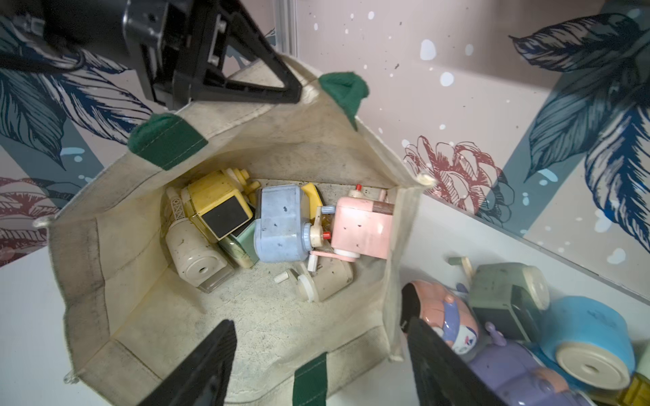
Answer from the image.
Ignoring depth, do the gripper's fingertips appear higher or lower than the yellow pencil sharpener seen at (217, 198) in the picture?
lower

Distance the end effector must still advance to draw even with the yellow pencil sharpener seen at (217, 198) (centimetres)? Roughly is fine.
17cm

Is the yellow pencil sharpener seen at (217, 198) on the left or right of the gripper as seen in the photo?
left

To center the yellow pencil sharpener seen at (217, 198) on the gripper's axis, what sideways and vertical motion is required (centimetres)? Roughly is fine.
12cm to the left; 3cm down

